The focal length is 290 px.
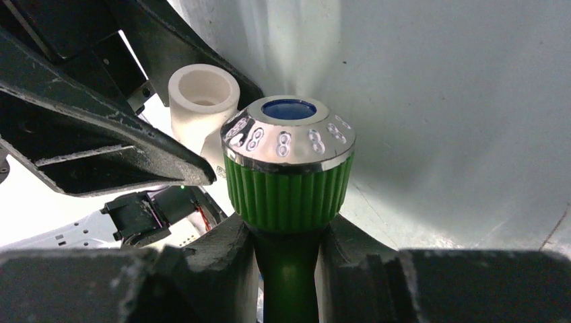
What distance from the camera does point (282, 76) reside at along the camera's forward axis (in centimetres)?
13.7

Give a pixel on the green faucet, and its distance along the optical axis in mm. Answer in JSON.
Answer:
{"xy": [289, 195], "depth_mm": 71}

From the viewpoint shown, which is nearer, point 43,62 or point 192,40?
point 43,62

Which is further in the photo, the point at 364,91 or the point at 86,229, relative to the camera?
the point at 86,229

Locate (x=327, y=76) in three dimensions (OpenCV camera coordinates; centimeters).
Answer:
(1.5, -3.3, 11.2)

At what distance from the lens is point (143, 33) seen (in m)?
0.156

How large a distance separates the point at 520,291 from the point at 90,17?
0.194 meters

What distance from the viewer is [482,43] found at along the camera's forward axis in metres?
0.066

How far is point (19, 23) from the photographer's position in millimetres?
129

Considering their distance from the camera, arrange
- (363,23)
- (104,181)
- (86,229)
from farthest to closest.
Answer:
(86,229) > (104,181) > (363,23)

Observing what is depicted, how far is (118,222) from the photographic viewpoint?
1.464ft

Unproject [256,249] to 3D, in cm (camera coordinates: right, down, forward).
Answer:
(-1.0, 2.7, 8.9)

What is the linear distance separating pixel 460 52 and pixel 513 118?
0.020 metres

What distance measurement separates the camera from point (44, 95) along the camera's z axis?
10.4 centimetres

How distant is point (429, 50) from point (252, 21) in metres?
0.086

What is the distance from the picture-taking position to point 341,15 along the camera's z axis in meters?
0.093

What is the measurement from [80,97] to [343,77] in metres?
0.101

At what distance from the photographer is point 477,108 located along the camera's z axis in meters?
0.074
